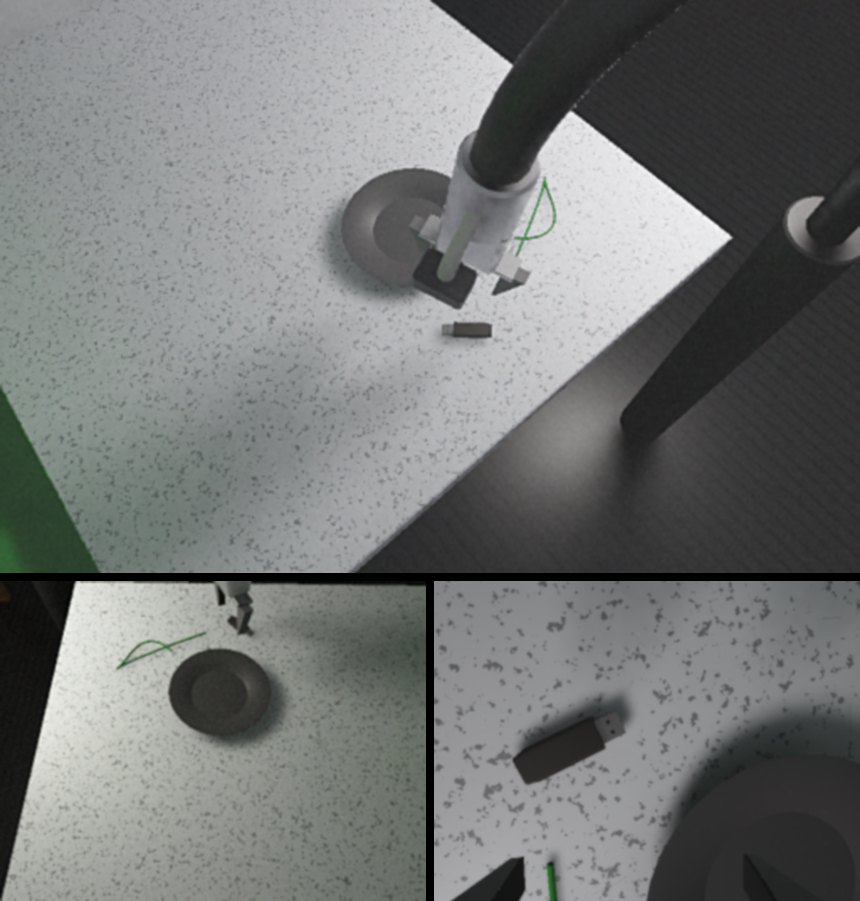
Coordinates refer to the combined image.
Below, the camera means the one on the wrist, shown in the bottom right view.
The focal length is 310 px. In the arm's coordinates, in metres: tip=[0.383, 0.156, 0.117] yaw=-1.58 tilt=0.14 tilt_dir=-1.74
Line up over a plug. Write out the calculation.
Plug: pixel (568, 747)
Spot straight below the gripper: (618, 801)
Offset right in the image ≈ -0.023 m
Offset up in the image ≈ 0.032 m
Image right, in the arm's axes = (cos(yaw), sin(yaw)) = (cos(-1.58), sin(-1.58)) = (-0.009, -1.000)
Image up, in the arm's axes = (-sin(yaw), cos(yaw)) = (1.000, -0.009)
Move = offset right * image right + offset up * image up = -0.023 * (-0.009, -1.000) + 0.032 * (1.000, -0.009) = (0.032, 0.023) m
Target = tip + move = (0.383, 0.156) + (0.032, 0.023) = (0.415, 0.179) m
Length of the move = sqrt(0.032^2 + 0.023^2) = 0.039 m
Lined up before moving (within 0.02 m)? 0.039 >= 0.02, so no
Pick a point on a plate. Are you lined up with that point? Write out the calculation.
Plate: pixel (805, 839)
Spot straight below the gripper: (618, 801)
Offset right in the image ≈ 0.102 m
Offset up in the image ≈ -0.027 m
Image right, in the arm's axes = (cos(yaw), sin(yaw)) = (cos(-1.58), sin(-1.58)) = (-0.009, -1.000)
Image up, in the arm's axes = (-sin(yaw), cos(yaw)) = (1.000, -0.009)
Move = offset right * image right + offset up * image up = 0.102 * (-0.009, -1.000) + (-0.027) * (1.000, -0.009) = (-0.028, -0.102) m
Target = tip + move = (0.383, 0.156) + (-0.028, -0.102) = (0.355, 0.054) m
Length of the move = sqrt((-0.028)^2 + (-0.102)^2) = 0.106 m
Lined up (within 0.02 m)? 0.106 >= 0.02, so no
